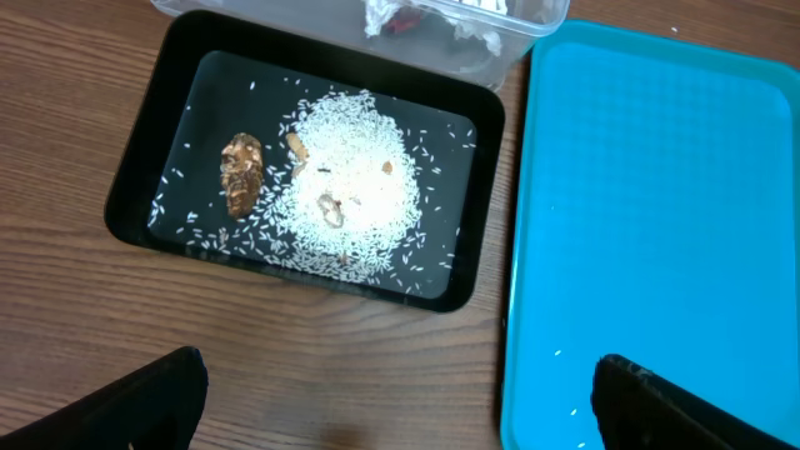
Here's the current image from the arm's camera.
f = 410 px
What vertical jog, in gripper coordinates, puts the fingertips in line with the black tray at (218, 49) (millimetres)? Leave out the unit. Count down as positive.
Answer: -57
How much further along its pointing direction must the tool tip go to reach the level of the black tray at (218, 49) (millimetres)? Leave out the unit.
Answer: 299
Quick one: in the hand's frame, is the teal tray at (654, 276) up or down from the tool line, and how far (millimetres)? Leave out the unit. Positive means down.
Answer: 131
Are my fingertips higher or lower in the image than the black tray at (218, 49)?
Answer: lower
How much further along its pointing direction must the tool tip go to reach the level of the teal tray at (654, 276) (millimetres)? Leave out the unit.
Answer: 240
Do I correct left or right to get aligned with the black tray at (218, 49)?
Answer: left
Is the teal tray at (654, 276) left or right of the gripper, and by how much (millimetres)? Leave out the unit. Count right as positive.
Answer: 230
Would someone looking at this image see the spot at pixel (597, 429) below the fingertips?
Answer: yes
